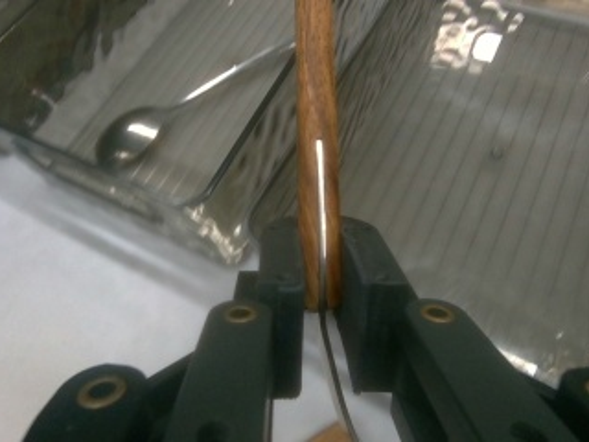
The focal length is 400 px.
estimated depth of the spot at pixel (323, 120) (metres): 0.09
the spot at pixel (420, 87) z-depth (metres): 0.26
the spot at pixel (402, 251) range from camera (metres): 0.21
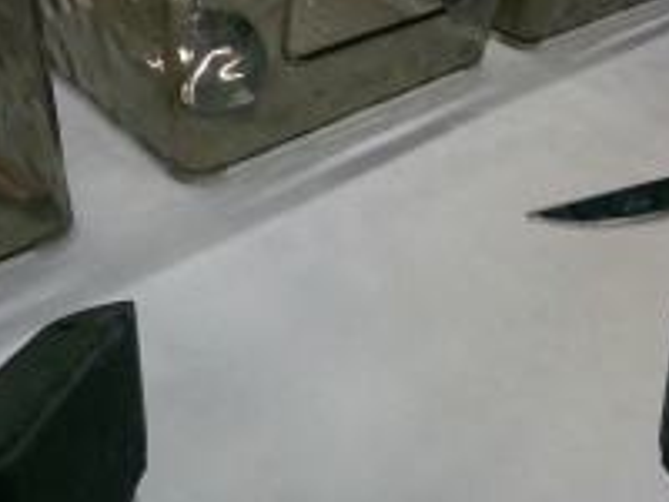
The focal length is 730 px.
estimated depth of the spot at pixel (135, 286) (metres): 0.19
the spot at pixel (453, 229) z-depth (metres): 0.22
the spot at pixel (383, 92) range from camera (metres): 0.26
